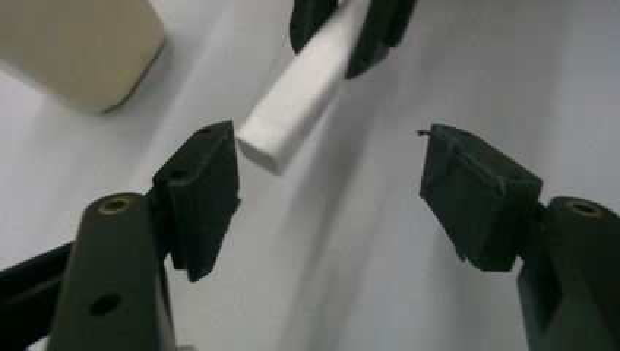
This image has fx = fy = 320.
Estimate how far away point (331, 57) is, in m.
0.13
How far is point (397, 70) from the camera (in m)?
0.18
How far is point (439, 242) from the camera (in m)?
0.15
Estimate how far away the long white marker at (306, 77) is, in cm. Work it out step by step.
Real size ≈ 2.1 cm
Edges: (288, 65), (332, 95)
Apparent size = √((332 - 288)² + (95 - 65)²) = 53 px
Distance from the camera = focal length × real size / apparent size = 320 × 2.1 / 53 = 12.7 cm
